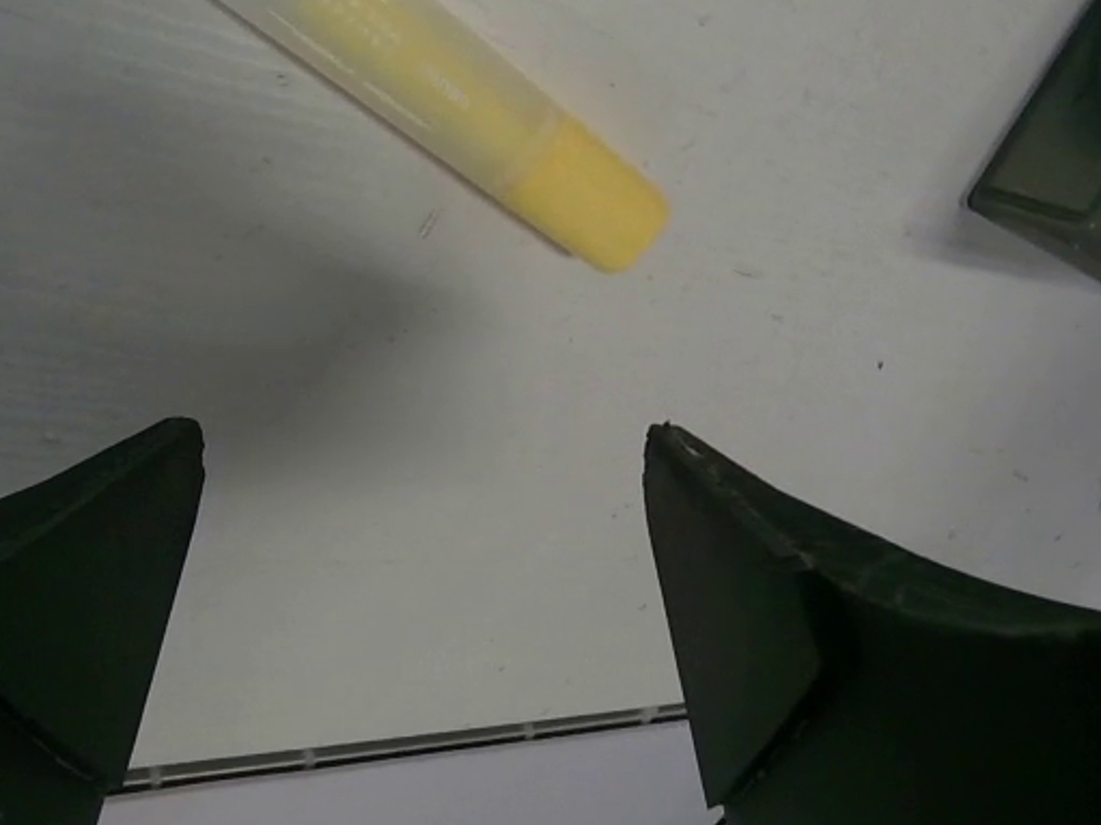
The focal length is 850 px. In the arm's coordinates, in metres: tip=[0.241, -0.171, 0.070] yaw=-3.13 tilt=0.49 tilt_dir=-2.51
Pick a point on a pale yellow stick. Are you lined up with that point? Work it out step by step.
Pale yellow stick: at (423, 89)
Going straight down, the gripper lands at: (326, 283)
Gap right in the image: about 0.019 m
Gap up in the image: about 0.048 m
Image right, in the arm's axes = (cos(yaw), sin(yaw)) = (cos(-3.13), sin(-3.13)) = (-1.000, -0.012)
Image up, in the arm's axes = (-sin(yaw), cos(yaw)) = (0.012, -1.000)
Move = gap right * image right + gap up * image up = 0.019 * (-1.000, -0.012) + 0.048 * (0.012, -1.000) = (-0.018, -0.048) m
Target = tip + move = (0.241, -0.171) + (-0.018, -0.048) = (0.223, -0.219) m
Length of the move = sqrt((-0.018)^2 + (-0.048)^2) = 0.051 m
Lined up (within 0.02 m)? 0.051 >= 0.02, so no
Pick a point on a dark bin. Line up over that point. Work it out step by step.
Dark bin: at (1091, 143)
Going straight down, the gripper lands at: (326, 283)
Gap right in the image: about 0.245 m
Gap up in the image: about 0.000 m
Image right, in the arm's axes = (cos(yaw), sin(yaw)) = (cos(-3.13), sin(-3.13)) = (-1.000, -0.012)
Image up, in the arm's axes = (-sin(yaw), cos(yaw)) = (0.012, -1.000)
Move = gap right * image right + gap up * image up = 0.245 * (-1.000, -0.012) + 0.000 * (0.012, -1.000) = (-0.245, -0.003) m
Target = tip + move = (0.241, -0.171) + (-0.245, -0.003) = (-0.004, -0.174) m
Length of the move = sqrt((-0.245)^2 + (-0.003)^2) = 0.245 m
Already lined up (within 0.02 m)? 0.245 >= 0.02, so no
